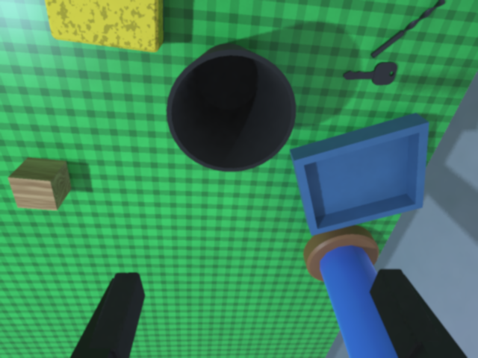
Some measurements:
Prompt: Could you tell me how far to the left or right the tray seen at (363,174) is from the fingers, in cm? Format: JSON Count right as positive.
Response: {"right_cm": 13.0}

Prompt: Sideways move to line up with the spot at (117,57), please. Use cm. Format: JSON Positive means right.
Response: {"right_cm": -9.7}

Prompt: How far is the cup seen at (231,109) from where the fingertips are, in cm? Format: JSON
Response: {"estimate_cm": 19.6}

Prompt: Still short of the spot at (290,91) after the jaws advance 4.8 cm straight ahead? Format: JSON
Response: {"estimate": true}

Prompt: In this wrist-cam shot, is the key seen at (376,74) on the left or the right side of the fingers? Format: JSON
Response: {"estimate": "right"}

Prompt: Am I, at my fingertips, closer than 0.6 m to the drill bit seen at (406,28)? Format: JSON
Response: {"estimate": true}

